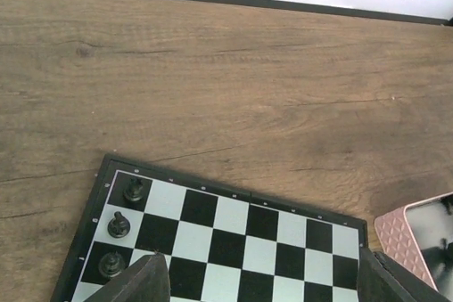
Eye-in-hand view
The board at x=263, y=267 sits 0.242 m from the gripper's fingertips.
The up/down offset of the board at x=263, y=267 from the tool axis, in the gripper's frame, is 0.167 m down.
